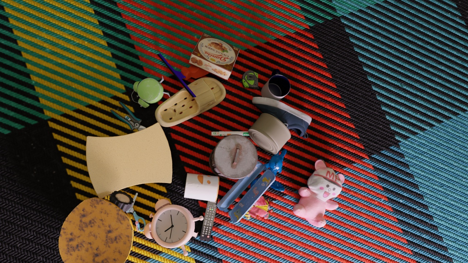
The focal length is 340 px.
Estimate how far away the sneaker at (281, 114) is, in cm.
117.3
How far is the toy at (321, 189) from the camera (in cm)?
115.3
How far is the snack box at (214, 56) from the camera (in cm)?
115.4
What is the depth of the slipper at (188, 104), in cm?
113.3
